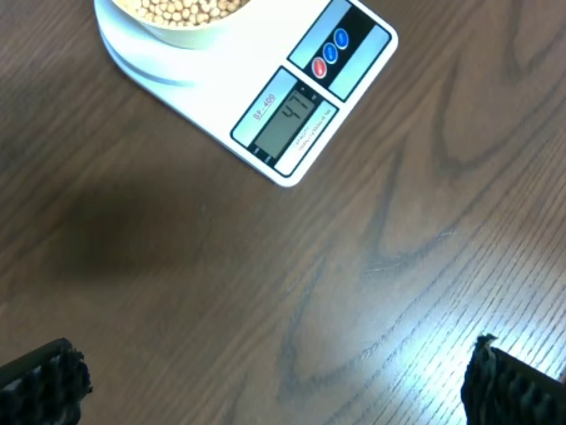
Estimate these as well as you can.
Centering the claw on the scale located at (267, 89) means moving it 0.3 in to the left and 1.2 in up.
The fingertips would come level with the scale after a forward move of 9.8 in.
